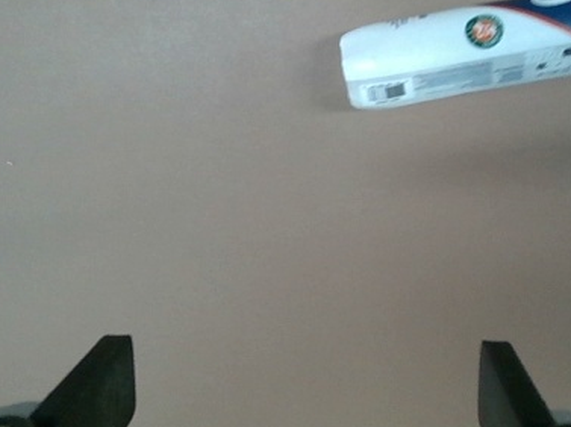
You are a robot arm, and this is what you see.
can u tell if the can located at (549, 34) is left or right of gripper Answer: Right.
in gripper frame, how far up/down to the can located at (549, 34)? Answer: 130 millimeters up.
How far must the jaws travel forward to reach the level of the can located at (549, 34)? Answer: 313 millimeters.
